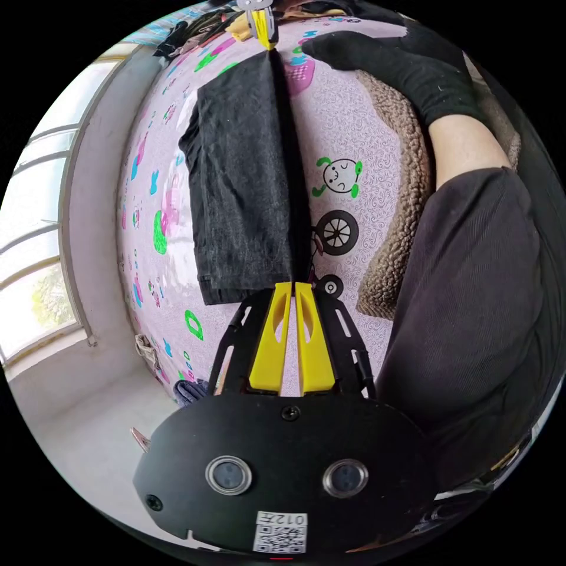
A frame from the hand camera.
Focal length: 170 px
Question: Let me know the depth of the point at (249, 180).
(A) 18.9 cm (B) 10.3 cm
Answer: A

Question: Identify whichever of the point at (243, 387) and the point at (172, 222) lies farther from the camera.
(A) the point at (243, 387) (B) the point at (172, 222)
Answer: B

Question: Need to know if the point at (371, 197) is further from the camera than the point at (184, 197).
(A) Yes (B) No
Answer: B

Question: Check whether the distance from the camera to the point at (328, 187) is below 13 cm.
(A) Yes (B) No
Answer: B

